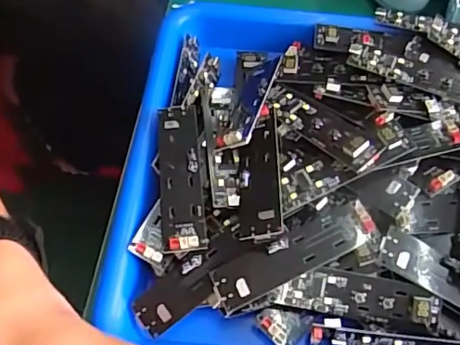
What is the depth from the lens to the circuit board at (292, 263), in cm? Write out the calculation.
Opposite edges: (216, 298), (368, 214)
True size parallel to the image plane ≈ 9.2 cm
Size in pixels = √((368 - 216)² + (298 - 214)²) = 174 px
Focal length ≈ 530 px
Distance from the camera = focal length × true size / size in pixels = 530 × 9.2 / 174 = 28.0 cm
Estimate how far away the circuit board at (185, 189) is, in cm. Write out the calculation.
Opposite edges: (177, 107), (186, 253)
True size parallel to the image plane ≈ 8.6 cm
Size in pixels = √((186 - 177)² + (253 - 107)²) = 146 px
Distance from the camera = focal length × true size / size in pixels = 530 × 8.6 / 146 = 31.2 cm
